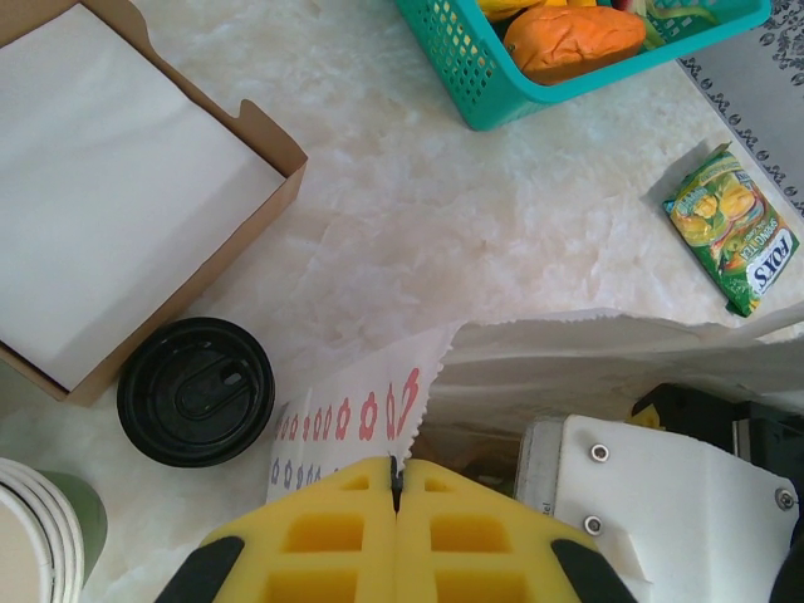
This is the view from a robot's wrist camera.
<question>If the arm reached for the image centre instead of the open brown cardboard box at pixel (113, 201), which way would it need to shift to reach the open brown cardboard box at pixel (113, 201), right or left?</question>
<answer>Left.</answer>
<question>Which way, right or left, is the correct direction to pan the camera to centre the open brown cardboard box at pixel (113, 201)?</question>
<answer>Left.</answer>
